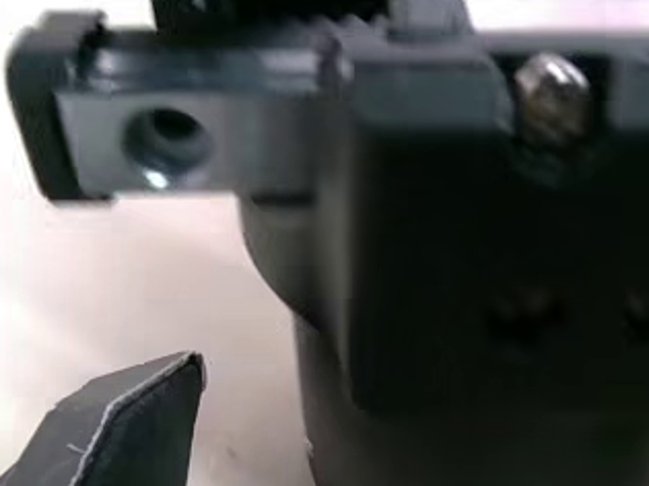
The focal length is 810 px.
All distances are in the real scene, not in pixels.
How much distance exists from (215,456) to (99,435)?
1.34 inches

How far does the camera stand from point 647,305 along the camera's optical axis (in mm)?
63

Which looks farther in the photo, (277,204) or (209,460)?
(209,460)

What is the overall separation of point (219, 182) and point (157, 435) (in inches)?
1.35

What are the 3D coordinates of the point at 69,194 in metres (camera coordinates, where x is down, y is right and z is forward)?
(-0.004, -0.020, 0.069)

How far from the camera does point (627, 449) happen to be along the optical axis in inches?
3.29

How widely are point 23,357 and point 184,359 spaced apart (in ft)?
0.103

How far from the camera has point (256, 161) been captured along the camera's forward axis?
69 mm

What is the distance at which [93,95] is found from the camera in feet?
0.216

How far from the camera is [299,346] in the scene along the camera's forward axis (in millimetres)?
89

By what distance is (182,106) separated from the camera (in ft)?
0.219

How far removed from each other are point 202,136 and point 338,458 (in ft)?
0.136

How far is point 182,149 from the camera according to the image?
0.228 ft

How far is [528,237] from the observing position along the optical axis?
0.195 ft

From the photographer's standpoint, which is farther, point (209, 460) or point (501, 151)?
point (209, 460)

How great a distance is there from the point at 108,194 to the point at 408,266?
0.085ft

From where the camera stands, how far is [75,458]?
0.071 m

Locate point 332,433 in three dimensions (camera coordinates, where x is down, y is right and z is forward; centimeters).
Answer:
(2.1, 0.1, 9.0)

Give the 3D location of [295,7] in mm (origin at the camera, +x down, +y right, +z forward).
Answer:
(-20, -2, 72)
